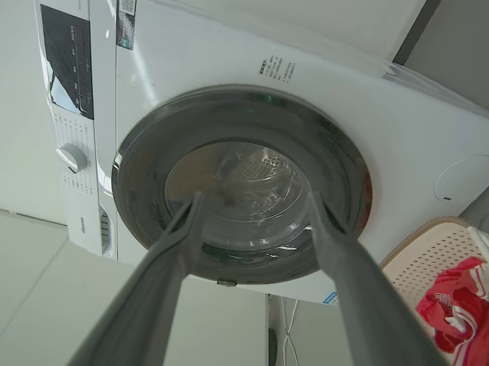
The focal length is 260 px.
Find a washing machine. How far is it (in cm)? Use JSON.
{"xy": [205, 105], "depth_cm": 36.2}
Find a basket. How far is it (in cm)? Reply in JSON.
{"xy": [449, 241], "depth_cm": 48.4}
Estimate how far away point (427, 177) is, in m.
0.478
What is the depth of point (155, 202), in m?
0.520
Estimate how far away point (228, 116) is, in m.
0.381
